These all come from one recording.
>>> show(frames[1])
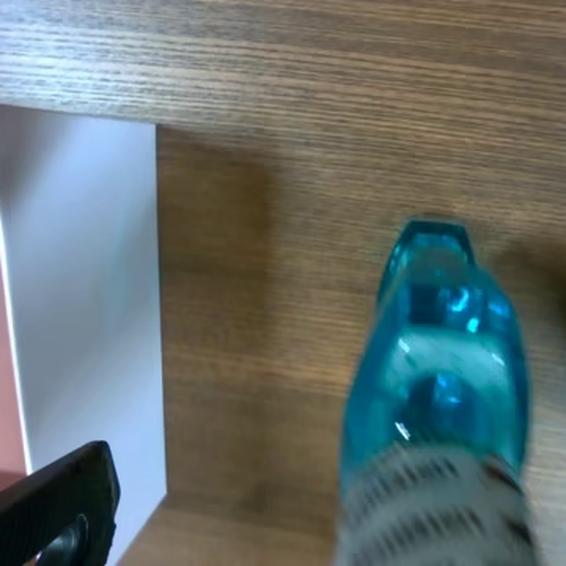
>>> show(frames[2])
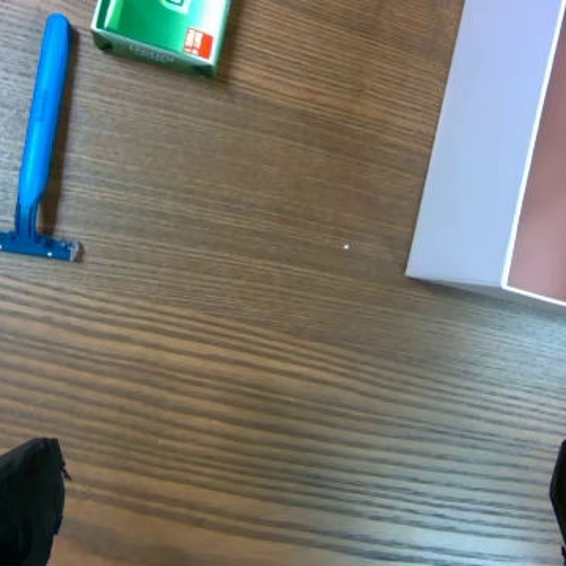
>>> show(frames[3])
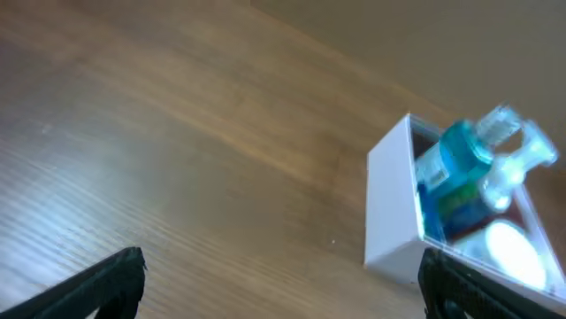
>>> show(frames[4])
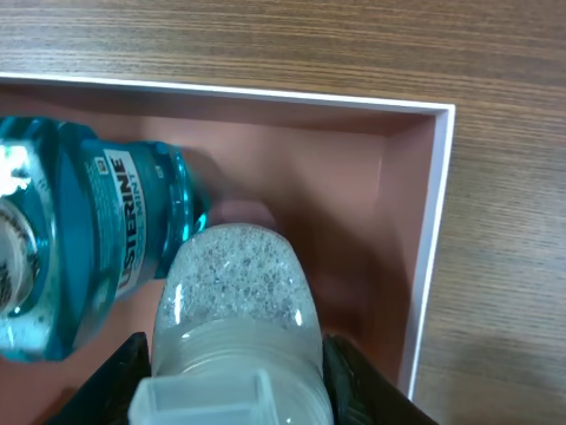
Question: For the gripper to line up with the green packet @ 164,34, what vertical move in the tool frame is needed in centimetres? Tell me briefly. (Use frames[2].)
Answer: Move 7 centimeters up.

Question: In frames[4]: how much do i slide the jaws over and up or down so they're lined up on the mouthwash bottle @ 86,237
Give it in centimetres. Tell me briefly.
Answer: That's 5 centimeters to the left and 2 centimeters up.

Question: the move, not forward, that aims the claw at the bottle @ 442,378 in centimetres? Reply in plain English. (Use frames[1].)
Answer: Needs 1 centimeter to the right and 2 centimeters up to point at the bottle @ 442,378.

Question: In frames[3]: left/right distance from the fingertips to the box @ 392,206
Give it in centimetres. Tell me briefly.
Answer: Roughly 13 centimeters to the right for the box @ 392,206.

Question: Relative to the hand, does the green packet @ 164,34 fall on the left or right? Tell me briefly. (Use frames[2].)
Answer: Hmm, left.

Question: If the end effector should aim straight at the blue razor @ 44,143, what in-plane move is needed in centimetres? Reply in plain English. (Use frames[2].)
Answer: 12 centimeters to the left and 3 centimeters up in the gripper's frame.

